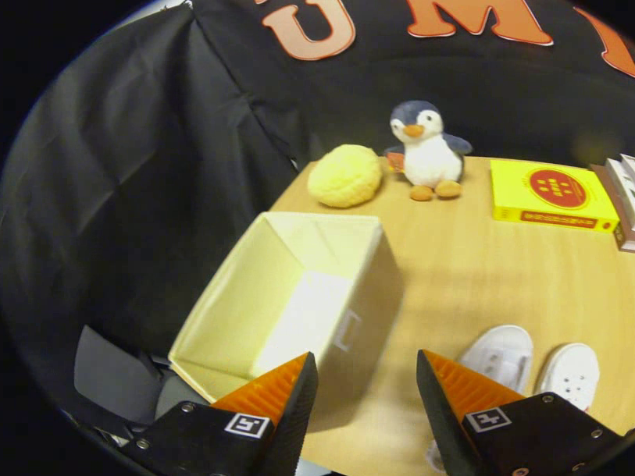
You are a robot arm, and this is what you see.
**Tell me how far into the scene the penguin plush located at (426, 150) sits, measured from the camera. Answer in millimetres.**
about 436 mm

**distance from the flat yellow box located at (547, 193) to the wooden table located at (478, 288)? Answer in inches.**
about 10.1 in

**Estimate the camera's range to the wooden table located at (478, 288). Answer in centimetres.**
about 31.5 cm

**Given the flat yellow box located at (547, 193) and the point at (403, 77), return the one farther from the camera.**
the point at (403, 77)

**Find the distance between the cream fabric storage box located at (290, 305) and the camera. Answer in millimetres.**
about 442 mm

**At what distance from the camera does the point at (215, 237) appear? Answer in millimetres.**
about 1009 mm

